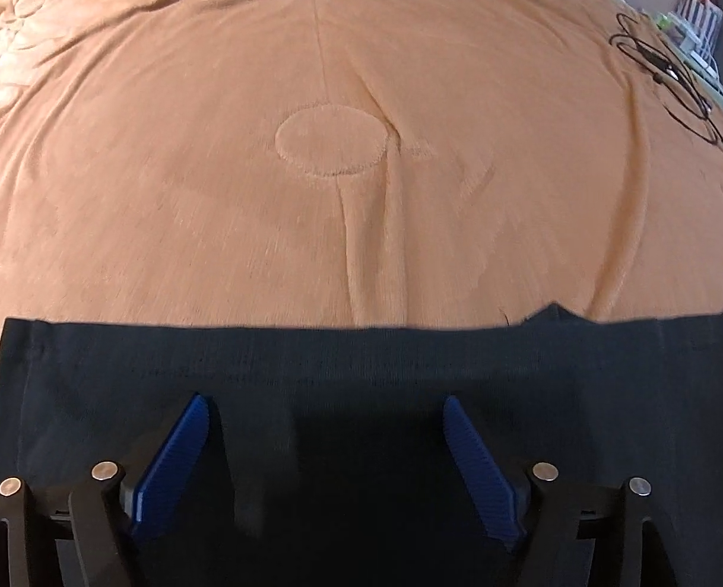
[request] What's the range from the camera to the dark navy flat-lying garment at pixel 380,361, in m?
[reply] It's roughly 0.116 m from the lens.
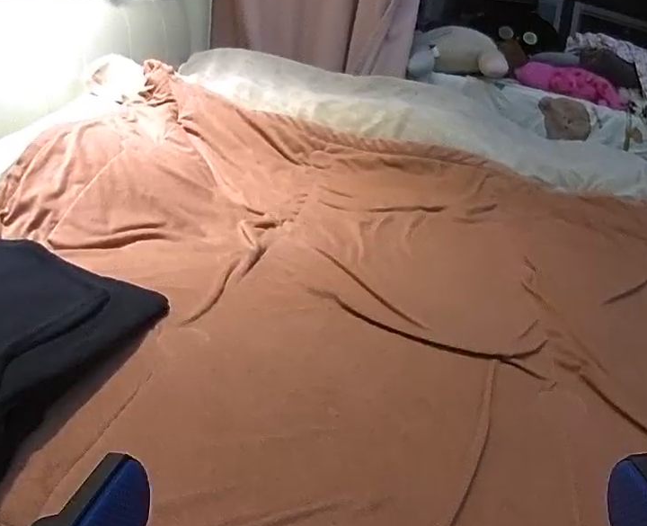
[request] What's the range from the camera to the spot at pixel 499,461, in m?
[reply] It's roughly 0.392 m from the lens.
